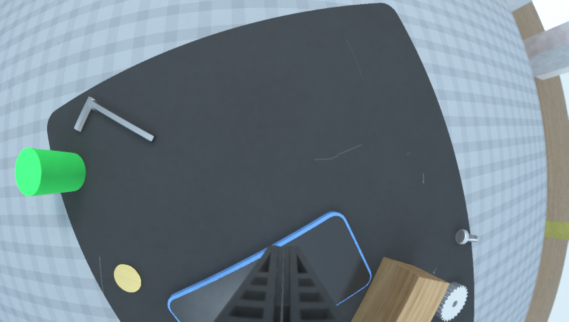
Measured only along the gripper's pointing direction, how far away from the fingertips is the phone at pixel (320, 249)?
2.2 in
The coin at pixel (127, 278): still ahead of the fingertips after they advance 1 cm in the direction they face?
yes
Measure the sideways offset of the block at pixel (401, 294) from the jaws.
right: 3.3 in
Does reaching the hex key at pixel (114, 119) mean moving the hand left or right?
left
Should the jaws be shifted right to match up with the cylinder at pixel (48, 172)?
no
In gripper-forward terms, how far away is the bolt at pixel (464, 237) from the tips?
3.0 in
